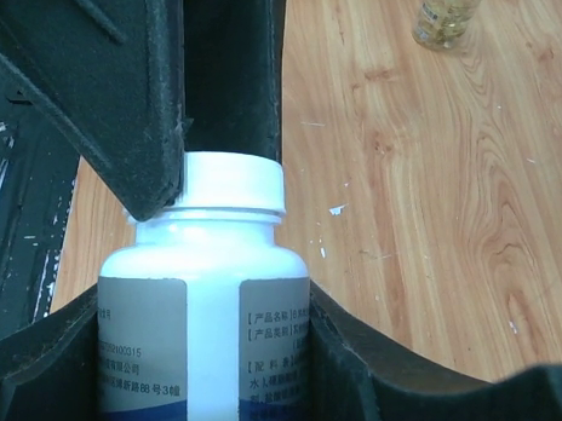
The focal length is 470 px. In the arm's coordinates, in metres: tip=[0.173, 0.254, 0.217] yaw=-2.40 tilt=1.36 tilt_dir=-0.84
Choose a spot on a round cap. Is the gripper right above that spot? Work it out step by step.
Round cap: pixel (221, 179)
Where the gripper would land: (208, 286)
Offset right in the picture ≈ 0.003 m
Offset up in the picture ≈ 0.000 m
Picture right, in the arm's axes = (cos(yaw), sin(yaw)) = (cos(-2.40), sin(-2.40)) = (-0.737, -0.675)
Picture up, in the arm's axes = (-sin(yaw), cos(yaw)) = (0.675, -0.737)
Move = offset right * picture right + offset up * picture up = 0.003 * (-0.737, -0.675) + 0.000 * (0.675, -0.737) = (-0.002, -0.002) m
New position = tip + move = (0.173, 0.254) + (-0.002, -0.002) = (0.171, 0.252) m
Distance to move = sqrt((-0.002)^2 + (-0.002)^2) = 0.003 m
Lined up (within 0.02 m)? 0.003 < 0.02, so yes
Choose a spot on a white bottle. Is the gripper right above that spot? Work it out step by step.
White bottle: pixel (204, 385)
Where the gripper would land: (208, 286)
Offset right in the picture ≈ 0.000 m
Offset up in the picture ≈ -0.038 m
Picture right, in the arm's axes = (cos(yaw), sin(yaw)) = (cos(-2.40), sin(-2.40)) = (-0.737, -0.675)
Picture up, in the arm's axes = (-sin(yaw), cos(yaw)) = (0.675, -0.737)
Move = offset right * picture right + offset up * picture up = 0.000 * (-0.737, -0.675) + (-0.038) * (0.675, -0.737) = (-0.026, 0.028) m
New position = tip + move = (0.173, 0.254) + (-0.026, 0.028) = (0.147, 0.282) m
Distance to move = sqrt((-0.026)^2 + 0.028^2) = 0.038 m
Lined up (within 0.02 m)? 0.038 >= 0.02, so no
